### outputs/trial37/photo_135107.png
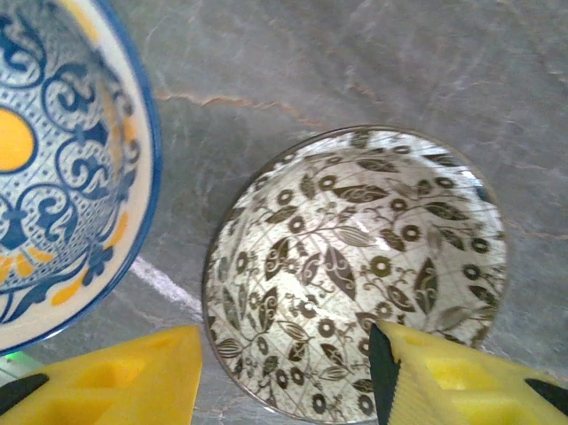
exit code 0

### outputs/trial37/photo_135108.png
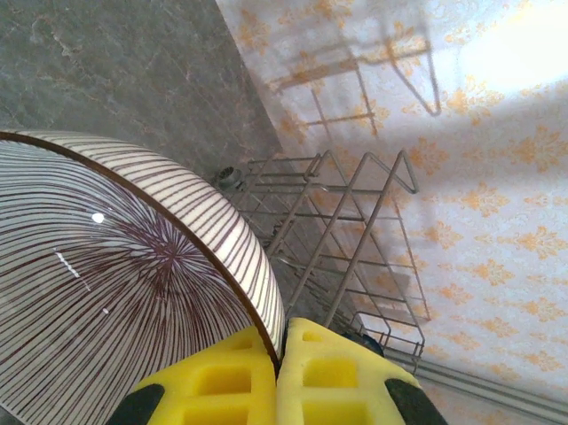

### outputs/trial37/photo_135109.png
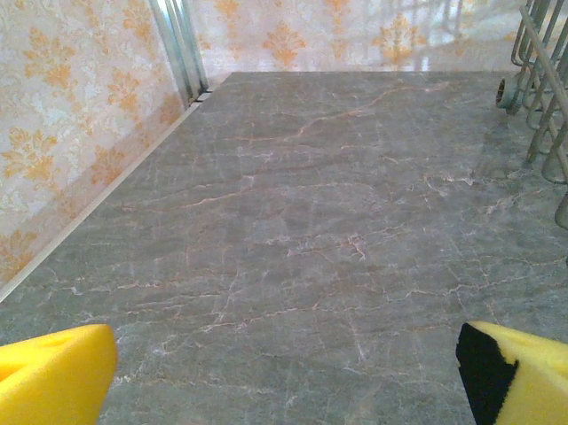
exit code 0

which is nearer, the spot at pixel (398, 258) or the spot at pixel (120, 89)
spot at pixel (398, 258)

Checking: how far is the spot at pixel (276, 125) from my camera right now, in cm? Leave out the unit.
36.8

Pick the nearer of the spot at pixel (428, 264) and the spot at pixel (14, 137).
spot at pixel (428, 264)

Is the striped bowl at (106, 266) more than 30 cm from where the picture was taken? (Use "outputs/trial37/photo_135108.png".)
No.

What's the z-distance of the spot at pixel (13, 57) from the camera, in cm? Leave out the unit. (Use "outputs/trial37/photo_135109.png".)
29.4

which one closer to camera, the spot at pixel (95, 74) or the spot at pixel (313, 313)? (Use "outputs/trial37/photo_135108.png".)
spot at pixel (95, 74)

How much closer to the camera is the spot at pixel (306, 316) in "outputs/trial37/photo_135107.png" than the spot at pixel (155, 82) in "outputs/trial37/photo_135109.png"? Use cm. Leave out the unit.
29.4

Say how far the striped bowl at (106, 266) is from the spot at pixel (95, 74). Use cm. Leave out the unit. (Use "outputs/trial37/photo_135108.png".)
29.1

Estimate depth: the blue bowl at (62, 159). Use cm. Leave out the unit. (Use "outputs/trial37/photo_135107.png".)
12.8

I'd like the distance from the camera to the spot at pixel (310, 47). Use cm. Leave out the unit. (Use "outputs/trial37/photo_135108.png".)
43.9

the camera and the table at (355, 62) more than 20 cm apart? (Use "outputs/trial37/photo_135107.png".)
No.

